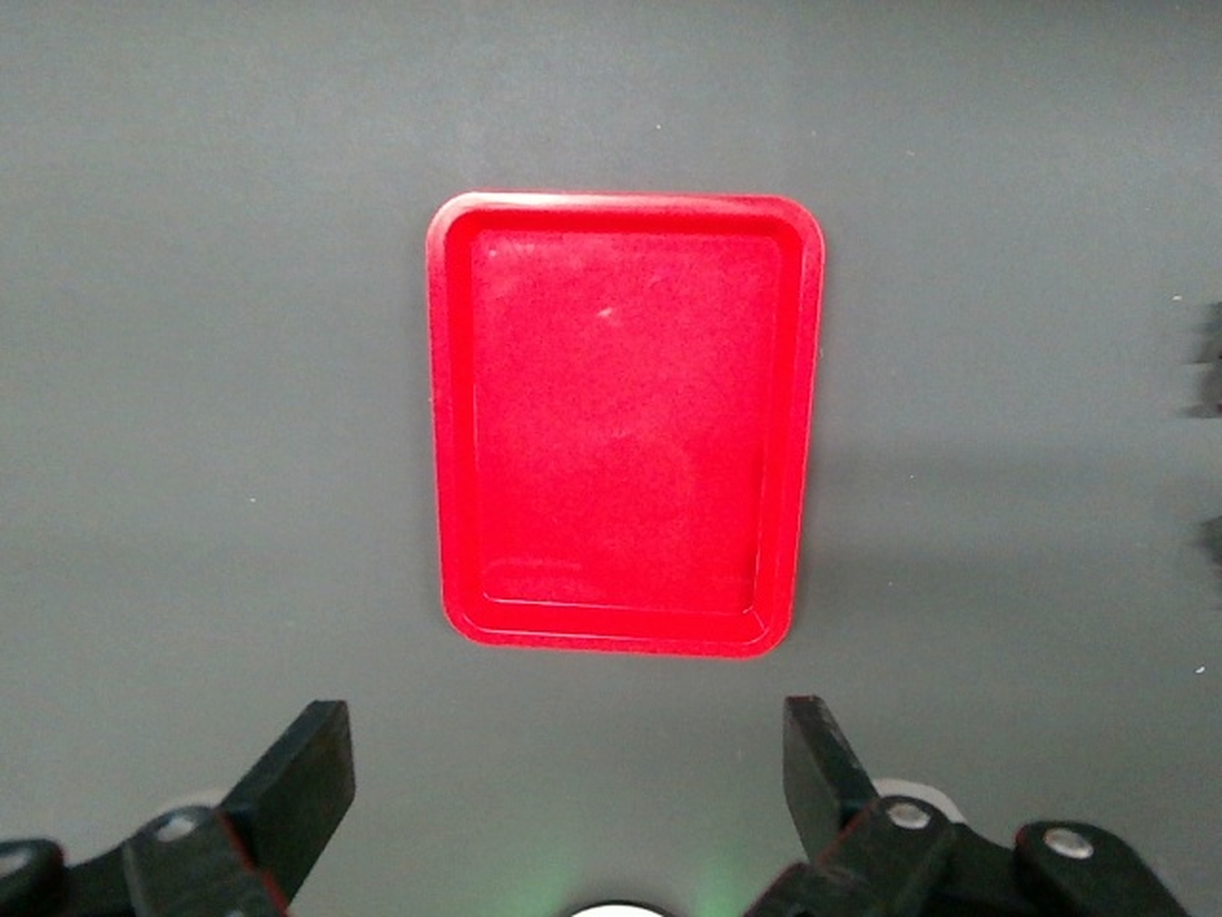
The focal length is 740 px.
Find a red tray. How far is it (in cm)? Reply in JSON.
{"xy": [625, 335], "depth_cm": 53.1}
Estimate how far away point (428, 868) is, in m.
0.674
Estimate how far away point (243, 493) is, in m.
0.587
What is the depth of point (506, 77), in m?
0.493
